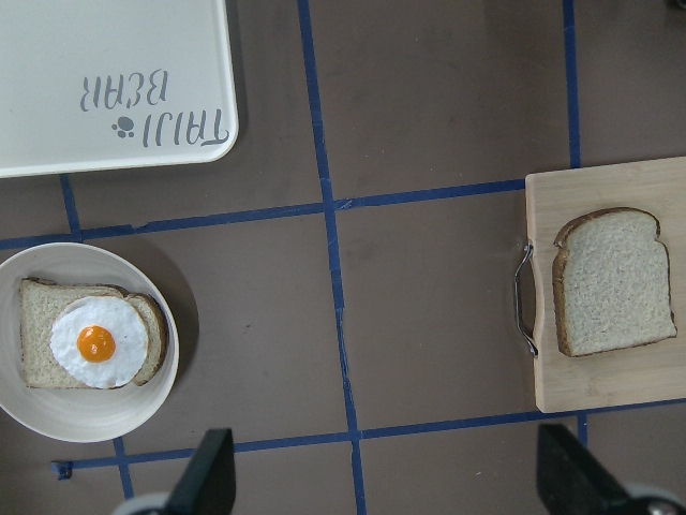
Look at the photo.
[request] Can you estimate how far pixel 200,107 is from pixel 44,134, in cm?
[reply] About 14.9 cm.
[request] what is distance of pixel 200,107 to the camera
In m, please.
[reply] About 0.456 m.
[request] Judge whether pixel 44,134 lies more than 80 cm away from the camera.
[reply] No.
